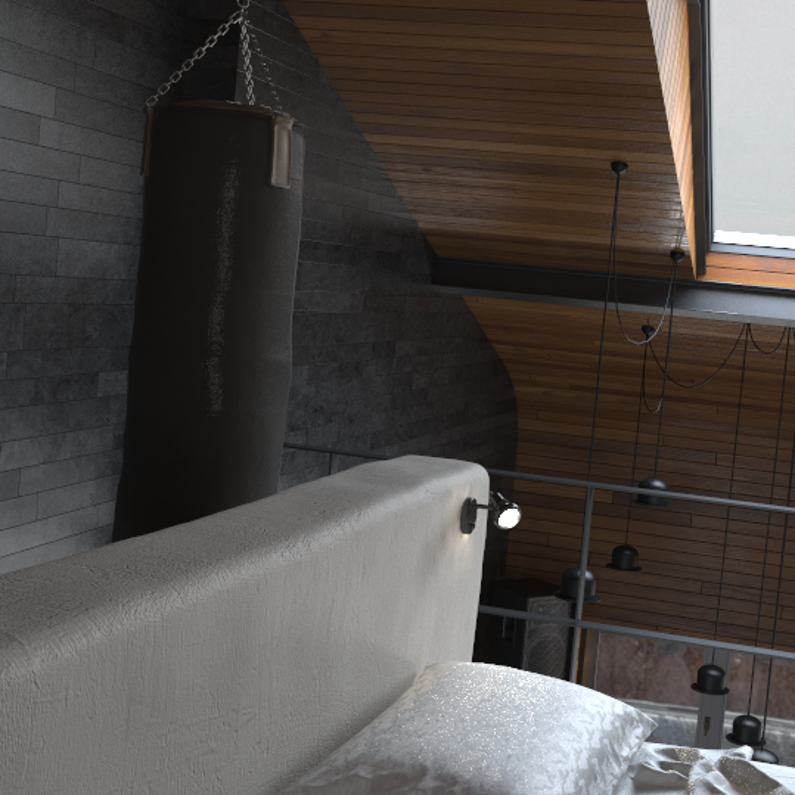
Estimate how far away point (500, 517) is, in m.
2.938
